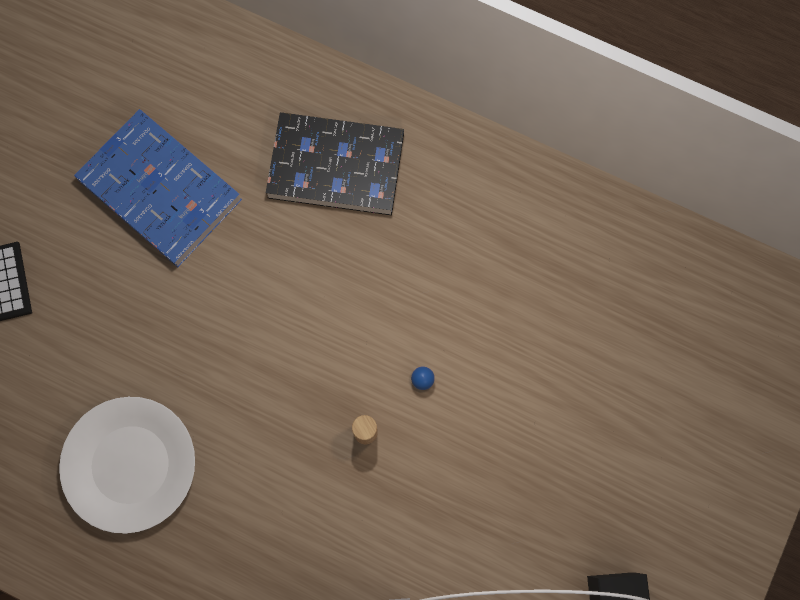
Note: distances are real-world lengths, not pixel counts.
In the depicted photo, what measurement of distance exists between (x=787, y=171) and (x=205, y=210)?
951 millimetres

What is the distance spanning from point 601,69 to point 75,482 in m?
1.07

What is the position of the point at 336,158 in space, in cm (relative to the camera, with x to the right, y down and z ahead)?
(-11.1, -24.8, 184.3)

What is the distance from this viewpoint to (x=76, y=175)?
1834 mm

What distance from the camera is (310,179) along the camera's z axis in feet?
6.02

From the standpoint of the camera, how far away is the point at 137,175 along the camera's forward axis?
183.4cm

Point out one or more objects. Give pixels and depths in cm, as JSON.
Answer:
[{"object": "cylinder", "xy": [364, 429], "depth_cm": 168.8}, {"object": "plate", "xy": [127, 465], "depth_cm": 175.2}]

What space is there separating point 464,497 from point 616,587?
0.930 ft

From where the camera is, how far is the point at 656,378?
1792mm

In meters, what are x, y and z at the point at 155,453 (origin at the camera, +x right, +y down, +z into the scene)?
(-0.409, 0.257, 1.756)

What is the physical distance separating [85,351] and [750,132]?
113.0 centimetres

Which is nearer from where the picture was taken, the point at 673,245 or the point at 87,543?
the point at 87,543

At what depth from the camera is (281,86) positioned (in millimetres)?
1905

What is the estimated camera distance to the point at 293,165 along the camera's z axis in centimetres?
184.0

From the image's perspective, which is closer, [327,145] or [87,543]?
[87,543]

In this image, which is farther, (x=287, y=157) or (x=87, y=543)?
(x=287, y=157)

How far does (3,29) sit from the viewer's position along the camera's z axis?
1928 mm

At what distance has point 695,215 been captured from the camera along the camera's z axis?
1.85m
